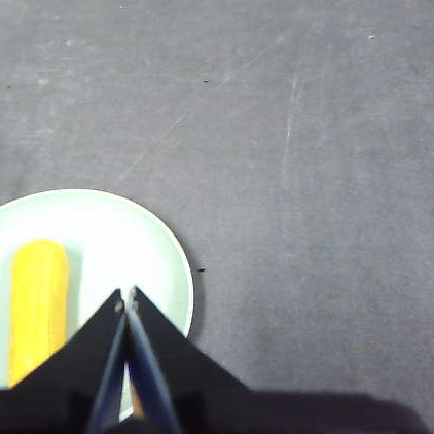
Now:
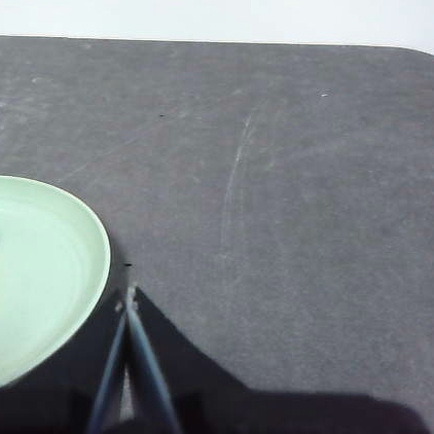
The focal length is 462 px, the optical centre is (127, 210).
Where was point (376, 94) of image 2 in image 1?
[425, 30]
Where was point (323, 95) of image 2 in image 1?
[370, 36]
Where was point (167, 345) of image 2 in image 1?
on the gripper
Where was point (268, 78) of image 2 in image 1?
[311, 16]
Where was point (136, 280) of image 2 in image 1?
[212, 286]
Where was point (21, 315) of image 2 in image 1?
hidden
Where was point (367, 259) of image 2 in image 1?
[419, 247]
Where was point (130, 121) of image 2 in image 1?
[175, 93]
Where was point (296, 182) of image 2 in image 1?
[349, 159]
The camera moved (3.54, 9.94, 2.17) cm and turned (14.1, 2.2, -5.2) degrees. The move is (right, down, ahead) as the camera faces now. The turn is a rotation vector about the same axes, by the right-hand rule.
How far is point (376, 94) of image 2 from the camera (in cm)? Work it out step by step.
Same point in image 1: (425, 30)
Lens distortion: small
Without the rotation = (425, 30) rotated by (-14.1, -2.2, 5.2) degrees = (394, 178)
Disparity in y = 178 - 94 = 84 px
Pixels from centre = 178 - 210 = -32 px
Depth = (focal length * move down - pixels from centre * move ahead) / disparity = (462 * 9.94 - (-32) * 2.17) / 84 = (4592.28 - (-69.44)) / 84 = 4661.72 / 84 = 55.5 cm
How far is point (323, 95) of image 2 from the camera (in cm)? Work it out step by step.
Same point in image 1: (370, 36)
Lens distortion: small
Without the rotation = (370, 36) rotated by (-14.1, -2.2, 5.2) degrees = (345, 179)
Disparity in y = 179 - 95 = 84 px
Pixels from centre = 179 - 210 = -31 px
Depth = (focal length * move down - pixels from centre * move ahead) / disparity = (462 * 9.94 - (-31) * 2.17) / 84 = (4592.28 - (-67.27)) / 84 = 4659.55 / 84 = 55.5 cm
